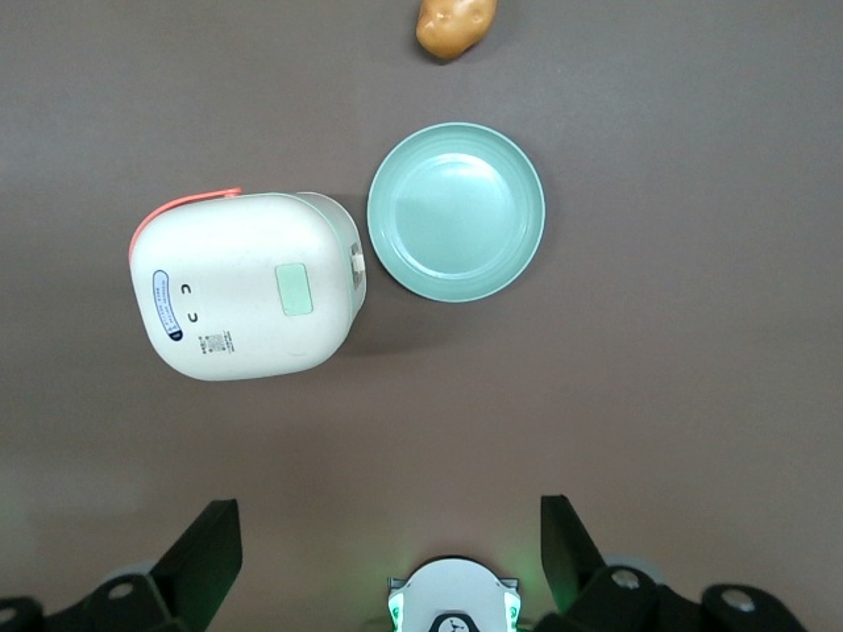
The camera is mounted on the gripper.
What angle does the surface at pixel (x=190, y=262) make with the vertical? 88 deg
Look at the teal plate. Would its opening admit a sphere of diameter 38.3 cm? no
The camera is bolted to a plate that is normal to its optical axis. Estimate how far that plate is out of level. 15 deg
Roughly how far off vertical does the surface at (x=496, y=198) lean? 87 deg
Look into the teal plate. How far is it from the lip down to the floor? 1.6 cm
